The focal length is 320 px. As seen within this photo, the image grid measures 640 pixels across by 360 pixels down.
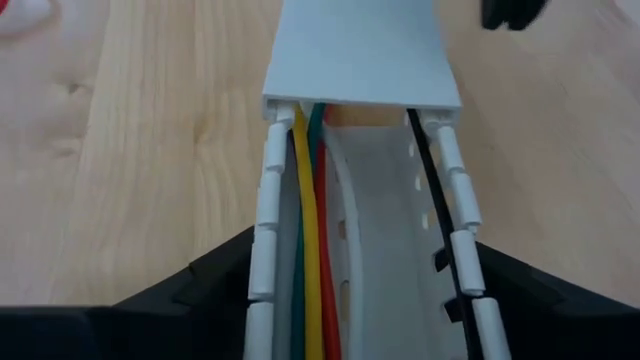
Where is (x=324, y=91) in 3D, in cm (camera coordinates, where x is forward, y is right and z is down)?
(8.2, 0.1, -2.3)

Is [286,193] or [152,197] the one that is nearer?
[286,193]

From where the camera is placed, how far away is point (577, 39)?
177mm

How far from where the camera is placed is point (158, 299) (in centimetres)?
5.9

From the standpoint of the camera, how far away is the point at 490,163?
0.432 ft

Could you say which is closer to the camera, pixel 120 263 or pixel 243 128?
pixel 120 263

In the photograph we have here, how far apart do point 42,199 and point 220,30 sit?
0.11 meters

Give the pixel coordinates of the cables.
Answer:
(310, 250)

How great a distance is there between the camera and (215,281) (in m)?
0.07

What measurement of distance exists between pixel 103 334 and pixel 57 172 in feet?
0.37

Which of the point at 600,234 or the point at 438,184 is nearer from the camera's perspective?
the point at 438,184

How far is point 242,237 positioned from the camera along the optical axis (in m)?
0.09

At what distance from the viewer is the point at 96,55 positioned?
5.88 inches

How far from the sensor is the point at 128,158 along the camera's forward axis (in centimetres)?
12.4

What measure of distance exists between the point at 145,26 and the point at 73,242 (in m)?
0.11

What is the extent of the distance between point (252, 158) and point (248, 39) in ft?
0.24

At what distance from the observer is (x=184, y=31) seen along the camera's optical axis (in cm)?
16.2

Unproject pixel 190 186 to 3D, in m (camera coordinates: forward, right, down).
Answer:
(0.119, -0.049, 0.001)
